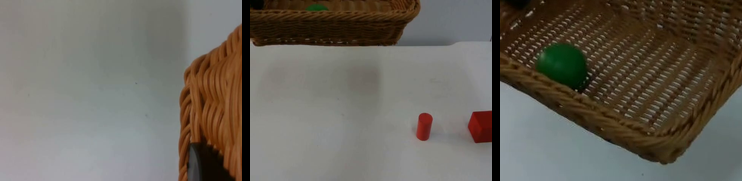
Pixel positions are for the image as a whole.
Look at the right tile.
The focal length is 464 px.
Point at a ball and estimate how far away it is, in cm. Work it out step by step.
Location: (563, 66)
Edges: (540, 52), (587, 74)
Size in pixels = sqrt((587 - 540)^2 + (74 - 52)^2) = 52 px
Physical size: about 4.7 cm
Distance = focal length * physical size / size in pixels = 464 * 4.7 / 52 = 41.9 cm
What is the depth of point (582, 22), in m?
0.50
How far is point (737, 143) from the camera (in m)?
0.70
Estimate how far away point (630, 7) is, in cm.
50.1
